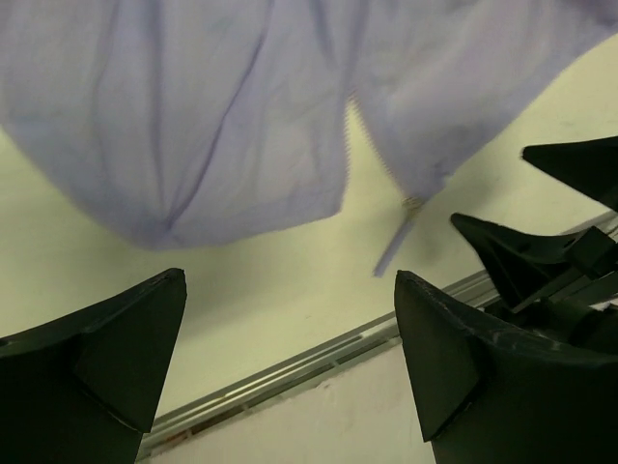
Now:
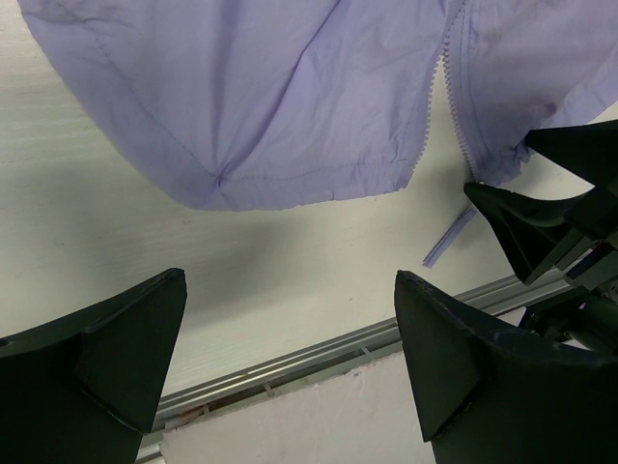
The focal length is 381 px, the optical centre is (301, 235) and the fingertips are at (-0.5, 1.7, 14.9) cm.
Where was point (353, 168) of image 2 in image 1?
[287, 201]
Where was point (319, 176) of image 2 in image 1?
[257, 211]
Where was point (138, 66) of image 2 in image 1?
[89, 144]
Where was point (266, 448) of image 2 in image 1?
out of view
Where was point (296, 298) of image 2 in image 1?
[258, 319]
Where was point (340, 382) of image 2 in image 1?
[312, 395]
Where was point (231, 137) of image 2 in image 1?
[174, 190]
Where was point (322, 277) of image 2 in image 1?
[277, 298]
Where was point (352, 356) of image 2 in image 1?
[323, 370]
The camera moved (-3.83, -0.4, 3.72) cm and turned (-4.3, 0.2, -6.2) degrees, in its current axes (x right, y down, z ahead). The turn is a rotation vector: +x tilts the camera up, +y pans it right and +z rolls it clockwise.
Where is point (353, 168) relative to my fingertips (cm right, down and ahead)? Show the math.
In image 1: (287, 201)
Lens distortion: small
With the camera's turn undone = (287, 201) rotated by (4.3, -0.2, 6.2) degrees = (291, 171)
Parallax in x = 291 - 353 = -62 px
Pixels from centre = 291 - 301 = -10 px
Depth = (focal length * move right - pixels from centre * move ahead) / parallax = (381 * (-3.83) - (-10) * 3.72) / (-62) = (-1459.23 - (-37.2)) / (-62) = -1422.03 / (-62) = 22.9 cm
Right of the camera = (x - centre x) * depth / focal length = (353 - 301) * 22.9 / 381 = 3.1 cm
Down from the camera = (y - centre y) * depth / focal length = (168 - 235) * 22.9 / 381 = -4.0 cm
Offset = (right, down, depth) - fingertips = (3.1, -4.0, 22.9) - (-0.5, 1.7, 14.9) = (3.6, -5.7, 8.0) cm
Would closing now pinch that exact spot? no
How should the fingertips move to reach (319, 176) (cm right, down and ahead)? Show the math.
In image 1: (257, 211)
Lens distortion: small
With the camera's turn undone = (257, 211) rotated by (4.3, -0.2, 6.2) degrees = (260, 177)
Parallax in x = 260 - 319 = -59 px
Pixels from centre = 260 - 301 = -41 px
Depth = (focal length * move right - pixels from centre * move ahead) / parallax = (381 * (-3.83) - (-41) * 3.72) / (-59) = (-1459.23 - (-152.52)) / (-59) = -1306.71 / (-59) = 22.1 cm
Right of the camera = (x - centre x) * depth / focal length = (319 - 301) * 22.1 / 381 = 1.0 cm
Down from the camera = (y - centre y) * depth / focal length = (176 - 235) * 22.1 / 381 = -3.4 cm
Offset = (right, down, depth) - fingertips = (1.0, -3.4, 22.1) - (-0.5, 1.7, 14.9) = (1.5, -5.1, 7.2) cm
Would closing now pinch that exact spot? no
